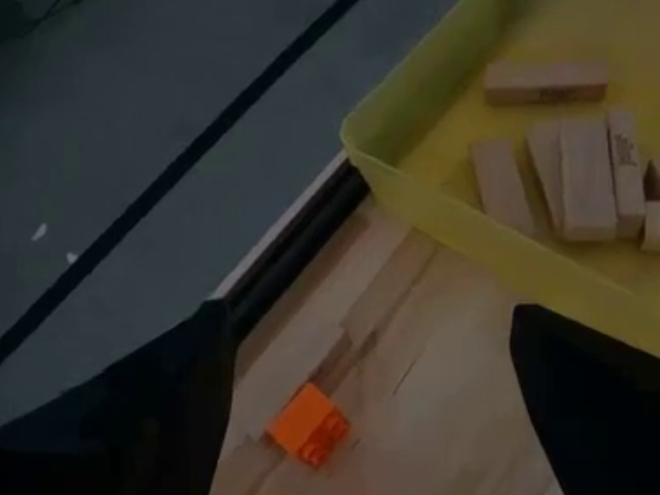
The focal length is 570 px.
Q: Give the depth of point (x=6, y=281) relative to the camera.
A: 160.9 cm
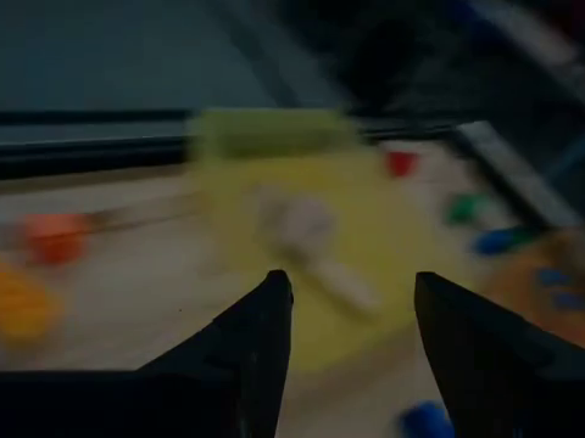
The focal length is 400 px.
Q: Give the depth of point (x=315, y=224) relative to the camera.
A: 38.9 cm
